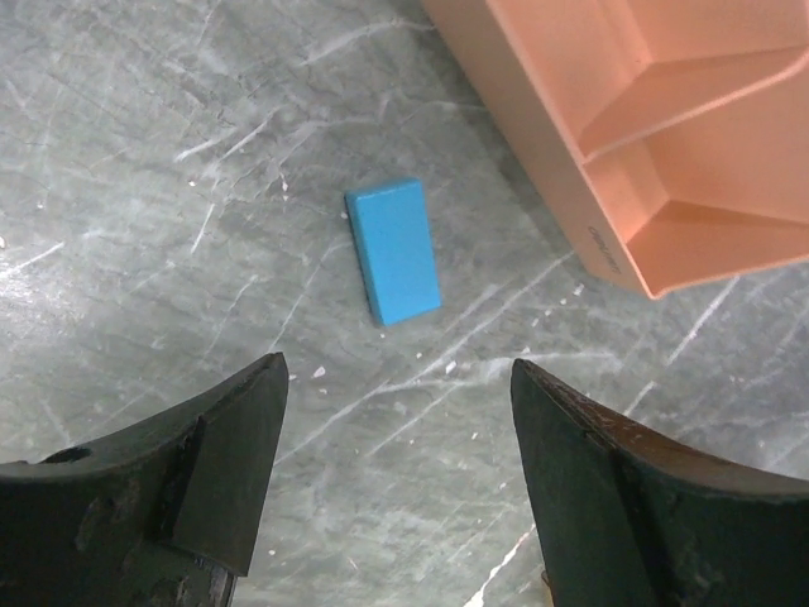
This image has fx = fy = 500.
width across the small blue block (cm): 3.0
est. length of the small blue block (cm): 5.7
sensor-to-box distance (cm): 17.9
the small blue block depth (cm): 19.9
